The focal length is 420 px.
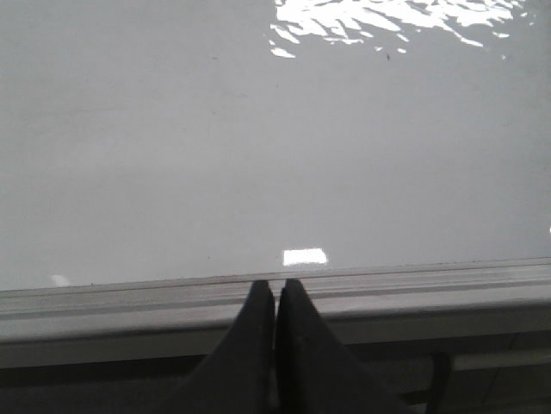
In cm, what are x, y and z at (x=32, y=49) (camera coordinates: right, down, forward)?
(-10.5, -6.0, 18.5)

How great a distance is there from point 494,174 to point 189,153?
0.447ft

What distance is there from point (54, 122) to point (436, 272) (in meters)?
0.18

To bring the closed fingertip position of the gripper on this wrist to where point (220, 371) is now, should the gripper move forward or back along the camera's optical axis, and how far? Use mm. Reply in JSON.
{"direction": "back", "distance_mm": 45}

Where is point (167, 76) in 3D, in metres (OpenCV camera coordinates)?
(-0.048, -0.050, 0.188)

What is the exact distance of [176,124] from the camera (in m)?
0.19

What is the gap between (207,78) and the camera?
0.19 meters

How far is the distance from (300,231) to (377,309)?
0.145 feet

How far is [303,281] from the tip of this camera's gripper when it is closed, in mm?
68

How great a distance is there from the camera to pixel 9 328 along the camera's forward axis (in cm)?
16.1

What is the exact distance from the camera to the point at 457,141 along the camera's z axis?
0.634ft

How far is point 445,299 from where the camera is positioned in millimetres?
175

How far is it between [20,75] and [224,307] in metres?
0.13

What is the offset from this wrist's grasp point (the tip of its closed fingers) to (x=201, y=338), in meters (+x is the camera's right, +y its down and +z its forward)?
(-0.028, 0.025, 0.050)

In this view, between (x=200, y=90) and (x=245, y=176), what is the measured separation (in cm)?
4.3

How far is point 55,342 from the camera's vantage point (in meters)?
0.16

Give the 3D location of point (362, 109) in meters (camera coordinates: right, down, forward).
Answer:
(0.039, -0.036, 0.192)

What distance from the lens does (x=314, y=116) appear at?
0.19 metres

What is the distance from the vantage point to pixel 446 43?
198mm

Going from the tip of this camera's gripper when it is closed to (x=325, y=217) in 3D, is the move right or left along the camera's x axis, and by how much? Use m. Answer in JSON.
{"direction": "right", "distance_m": 0.022}

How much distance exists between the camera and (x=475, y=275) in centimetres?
18.4

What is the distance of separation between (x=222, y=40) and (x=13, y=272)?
0.13 meters
